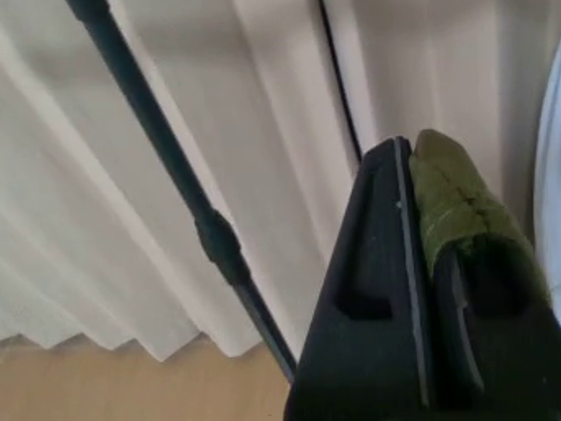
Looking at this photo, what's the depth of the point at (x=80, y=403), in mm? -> about 1473mm
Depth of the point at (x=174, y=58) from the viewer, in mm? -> about 691mm
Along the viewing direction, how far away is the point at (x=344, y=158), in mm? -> about 783mm
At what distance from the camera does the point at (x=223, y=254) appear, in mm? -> about 541mm
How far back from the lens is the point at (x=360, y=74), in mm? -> about 649mm
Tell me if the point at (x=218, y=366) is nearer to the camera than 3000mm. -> yes
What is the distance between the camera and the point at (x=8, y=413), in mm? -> about 1517mm
